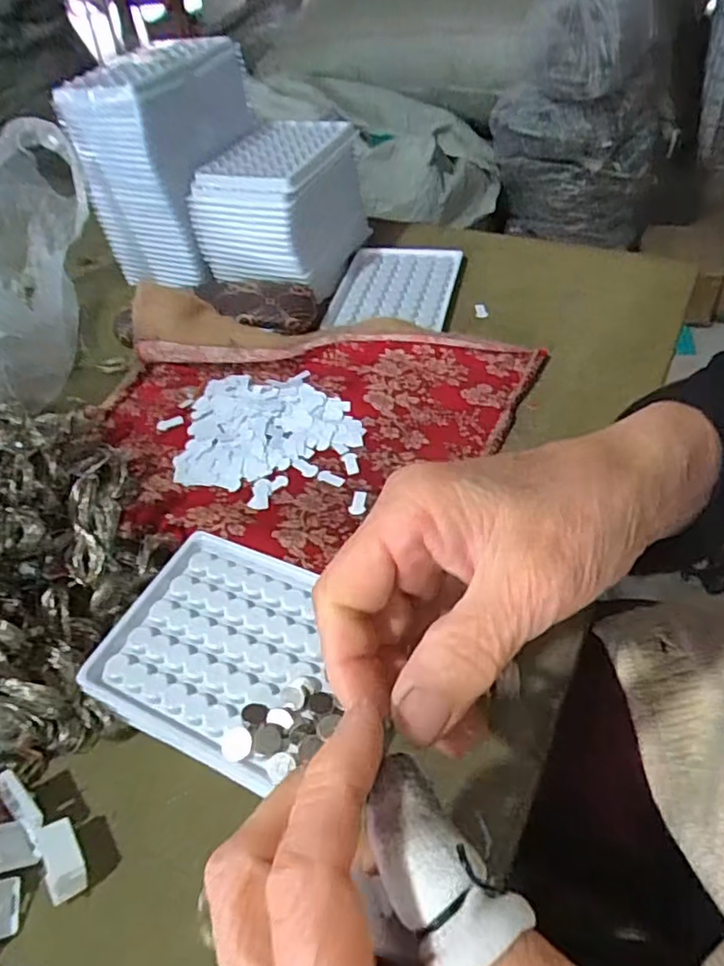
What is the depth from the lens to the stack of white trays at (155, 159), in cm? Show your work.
Edge pixels: (177, 40), (179, 288)
Real span parallel to the image plane ≈ 21.1 cm
Apparent span = √((179 − 177)² + (288 − 40)²) = 248 px
Focal length ≈ 620 px
Distance from the camera = focal length × real span / apparent span = 620 × 21.1 / 248 = 52.8 cm
